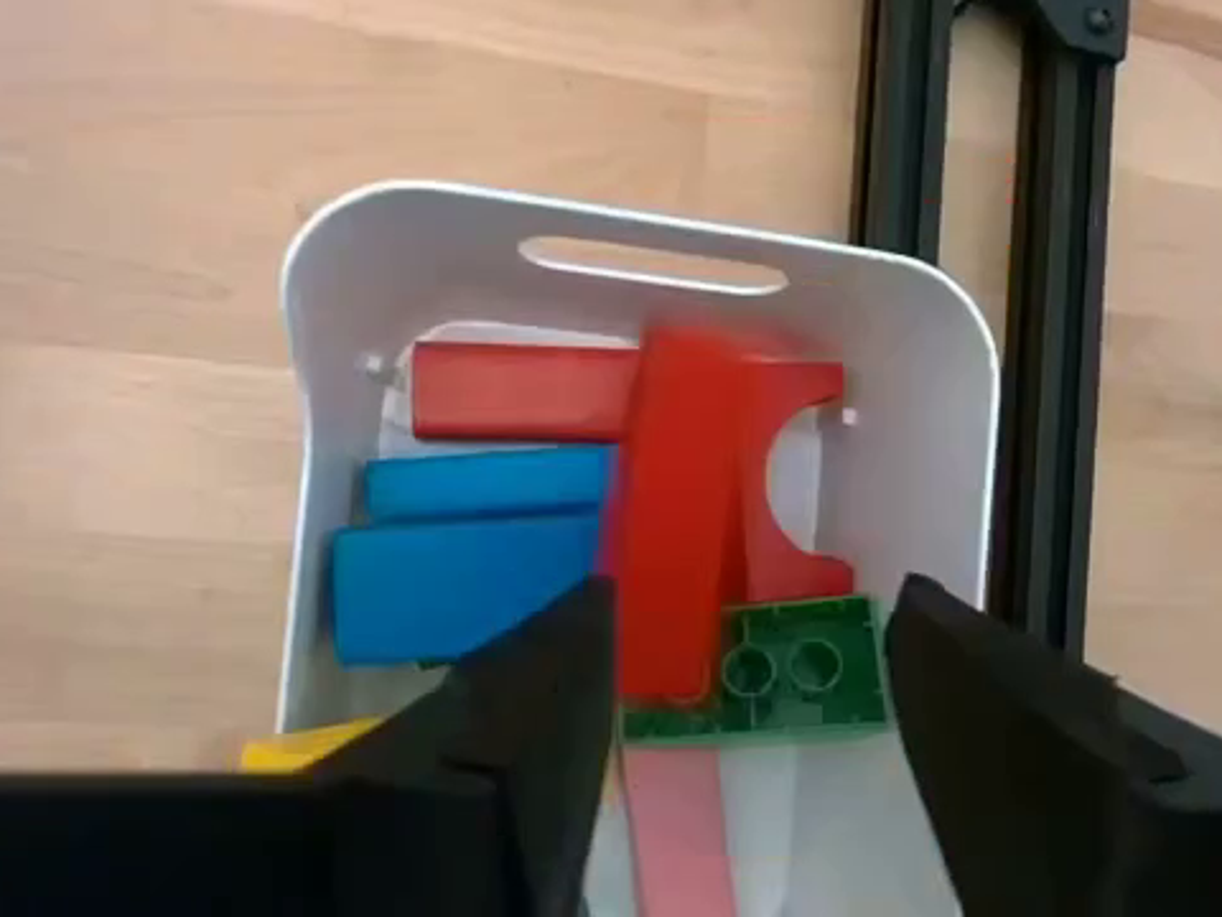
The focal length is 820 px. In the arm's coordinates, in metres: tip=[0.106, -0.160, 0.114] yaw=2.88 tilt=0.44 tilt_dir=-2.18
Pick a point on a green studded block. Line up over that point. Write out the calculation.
Green studded block: at (787, 673)
Spot straight below the gripper: (686, 567)
Gap right in the picture ≈ 0.028 m
Gap up in the picture ≈ -0.027 m
Picture right, in the arm's axes = (cos(yaw), sin(yaw)) = (cos(2.88), sin(2.88)) = (-0.966, 0.259)
Picture up, in the arm's axes = (-sin(yaw), cos(yaw)) = (-0.259, -0.966)
Move = gap right · picture right + gap up · picture up = 0.028 · (-0.966, 0.259) + (-0.027) · (-0.259, -0.966) = (-0.020, 0.033) m
Target = tip + move = (0.106, -0.160) + (-0.020, 0.033) = (0.086, -0.127) m
Length of the move = √((-0.020)² + 0.033²) = 0.039 m
Already lined up (within 0.02 m)? 0.039 ≥ 0.02, so no
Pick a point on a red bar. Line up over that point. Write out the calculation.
Red bar: at (675, 510)
Spot straight below the gripper: (686, 567)
Gap right in the picture ≈ -0.002 m
Gap up in the picture ≈ 0.012 m
Picture right, in the arm's axes = (cos(yaw), sin(yaw)) = (cos(2.88), sin(2.88)) = (-0.966, 0.259)
Picture up, in the arm's axes = (-sin(yaw), cos(yaw)) = (-0.259, -0.966)
Move = gap right · picture right + gap up · picture up = -0.002 · (-0.966, 0.259) + 0.012 · (-0.259, -0.966) = (-0.001, -0.012) m
Target = tip + move = (0.106, -0.160) + (-0.001, -0.012) = (0.105, -0.172) m
Length of the move = √((-0.001)² + (-0.012)²) = 0.012 m
Already lined up (within 0.02 m)? 0.012 < 0.02, so yes
